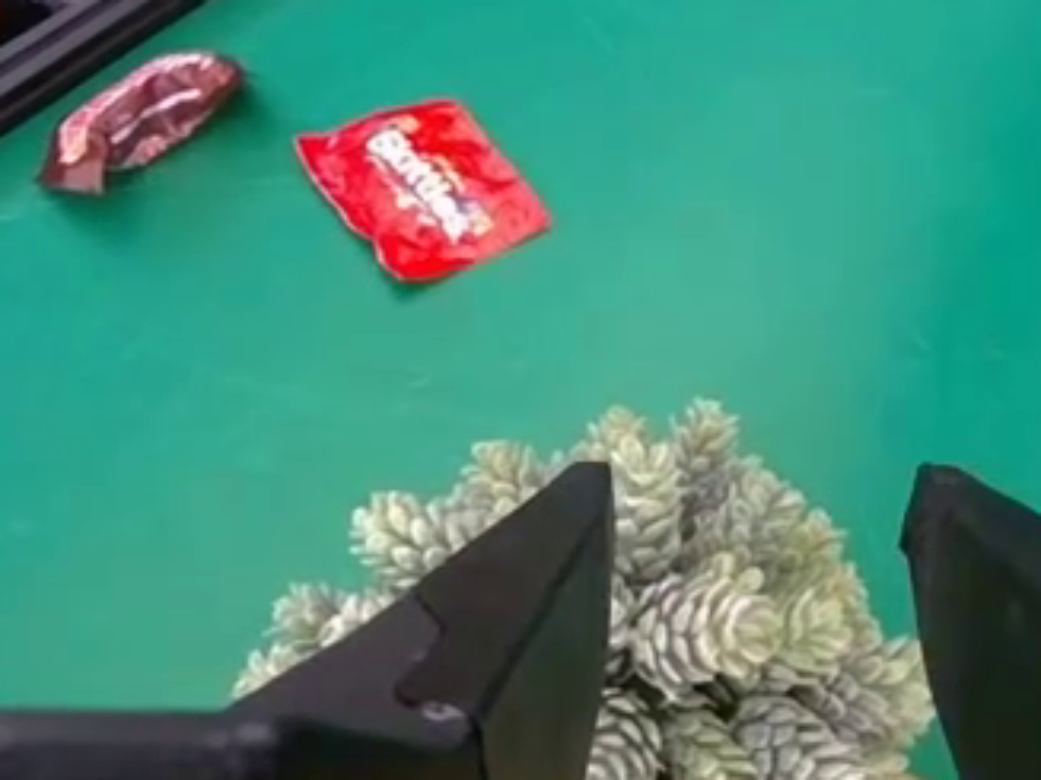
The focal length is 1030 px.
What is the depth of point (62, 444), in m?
0.342
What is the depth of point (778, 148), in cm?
47.7
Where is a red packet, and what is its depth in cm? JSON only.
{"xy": [418, 179], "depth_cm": 42.2}
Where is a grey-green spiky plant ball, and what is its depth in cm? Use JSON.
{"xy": [765, 714], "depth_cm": 21.6}
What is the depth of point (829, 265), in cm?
44.5
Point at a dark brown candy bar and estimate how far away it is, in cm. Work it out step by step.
Location: (151, 113)
Edges: (40, 181), (228, 61)
Apparent size = sqrt((228 - 40)**2 + (181 - 61)**2) = 223 px
Real size ~ 8.4 cm
Distance from the camera = focal length * real size / apparent size = 1030 * 8.4 / 223 = 38.8 cm
